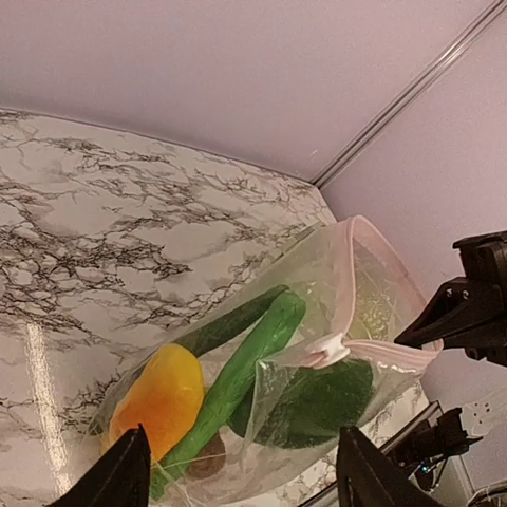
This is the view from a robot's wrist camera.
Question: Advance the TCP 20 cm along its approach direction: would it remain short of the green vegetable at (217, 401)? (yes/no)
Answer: no

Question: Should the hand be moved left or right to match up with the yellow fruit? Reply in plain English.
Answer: Looks like left.

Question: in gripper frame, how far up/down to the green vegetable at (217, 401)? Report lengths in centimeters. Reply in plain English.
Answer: Shift 10.0 cm down.

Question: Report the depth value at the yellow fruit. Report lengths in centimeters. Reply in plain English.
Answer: 24.1 cm, roughly.

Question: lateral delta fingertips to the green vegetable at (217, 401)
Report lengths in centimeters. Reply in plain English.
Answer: About 1.7 cm left, I think.

